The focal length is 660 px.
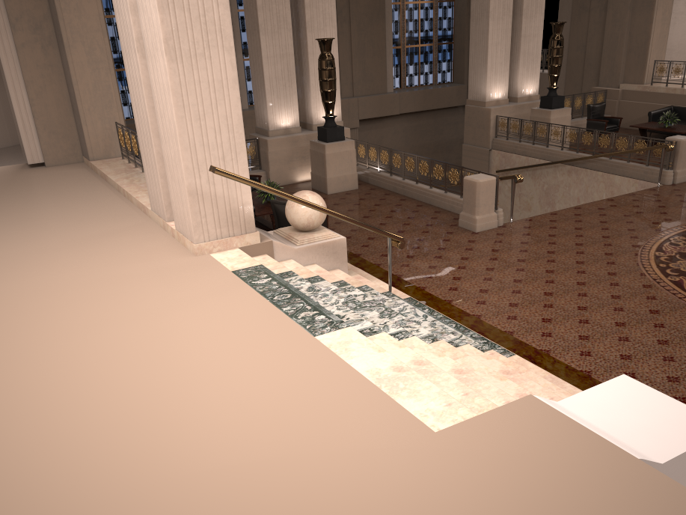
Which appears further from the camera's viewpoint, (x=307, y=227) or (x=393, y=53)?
(x=393, y=53)

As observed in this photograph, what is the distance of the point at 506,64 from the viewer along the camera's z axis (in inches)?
658

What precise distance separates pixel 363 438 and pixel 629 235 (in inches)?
301

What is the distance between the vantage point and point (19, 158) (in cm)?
1666

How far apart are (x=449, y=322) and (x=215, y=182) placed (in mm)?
2886

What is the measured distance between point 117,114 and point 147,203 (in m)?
3.73

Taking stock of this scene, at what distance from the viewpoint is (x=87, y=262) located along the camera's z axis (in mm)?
7088

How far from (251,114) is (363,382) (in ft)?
56.2

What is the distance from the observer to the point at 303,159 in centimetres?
1432

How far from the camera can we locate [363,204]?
1245 centimetres

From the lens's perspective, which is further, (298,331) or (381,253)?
(381,253)

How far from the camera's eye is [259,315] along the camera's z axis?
5548 mm

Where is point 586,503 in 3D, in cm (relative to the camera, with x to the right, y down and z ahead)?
(122, 122, 315)

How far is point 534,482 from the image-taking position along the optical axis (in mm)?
3326

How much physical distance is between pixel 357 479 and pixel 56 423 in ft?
6.66

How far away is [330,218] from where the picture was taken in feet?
38.4

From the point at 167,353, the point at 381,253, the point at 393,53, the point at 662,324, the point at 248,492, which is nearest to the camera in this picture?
the point at 248,492

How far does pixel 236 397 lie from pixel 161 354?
0.95 meters

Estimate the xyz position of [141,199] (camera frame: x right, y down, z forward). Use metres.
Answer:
(-2.69, -0.76, 9.05)

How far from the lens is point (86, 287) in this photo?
639 cm

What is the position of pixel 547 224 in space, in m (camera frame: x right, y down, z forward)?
(3.29, -0.52, 10.72)

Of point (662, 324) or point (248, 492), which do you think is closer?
point (248, 492)

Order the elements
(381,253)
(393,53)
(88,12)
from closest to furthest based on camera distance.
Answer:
(381,253), (88,12), (393,53)
